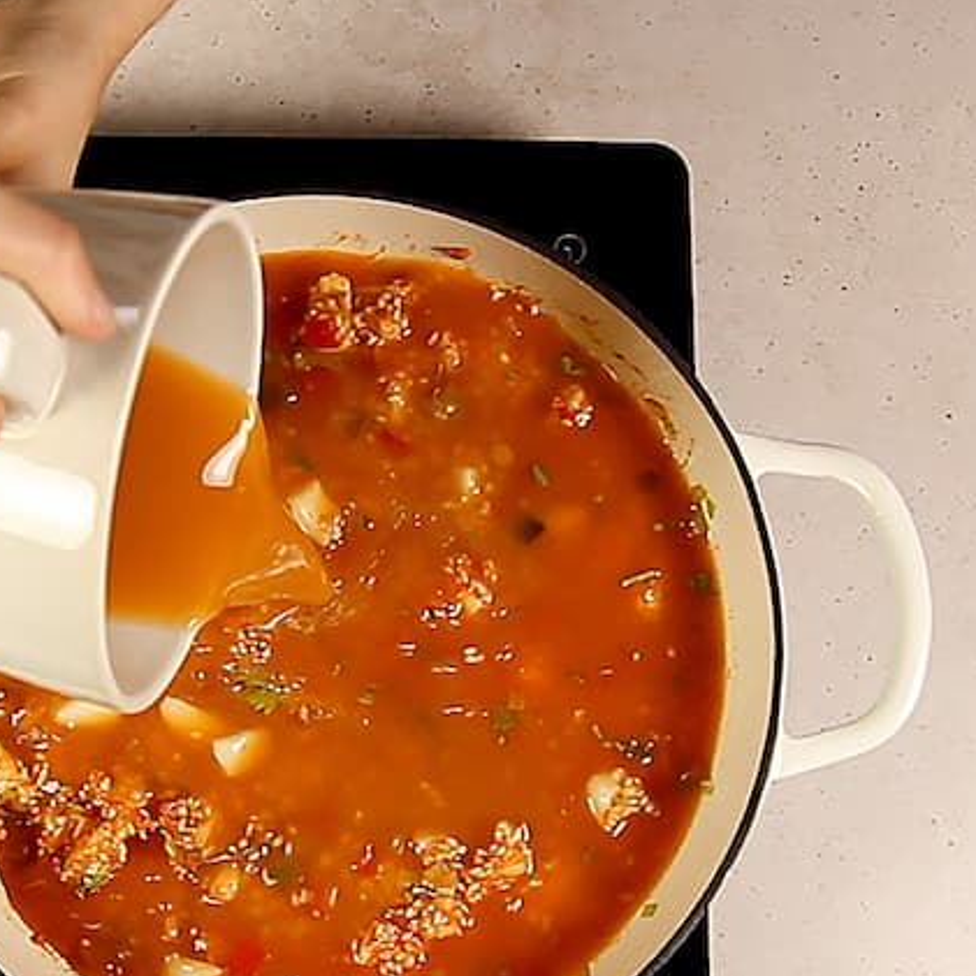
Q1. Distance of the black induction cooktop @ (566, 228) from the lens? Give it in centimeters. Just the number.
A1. 107.5

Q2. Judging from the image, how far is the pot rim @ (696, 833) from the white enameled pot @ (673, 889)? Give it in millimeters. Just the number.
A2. 19

